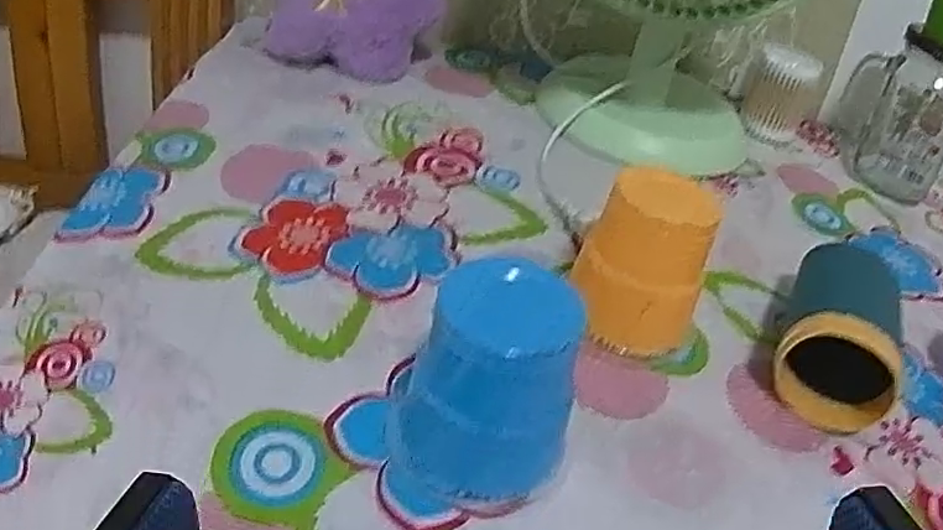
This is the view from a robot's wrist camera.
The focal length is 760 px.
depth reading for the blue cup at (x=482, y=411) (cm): 26.1
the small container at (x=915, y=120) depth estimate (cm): 55.4
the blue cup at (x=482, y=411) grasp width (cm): 6.0
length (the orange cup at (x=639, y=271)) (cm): 8.9
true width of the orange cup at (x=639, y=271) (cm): 5.8
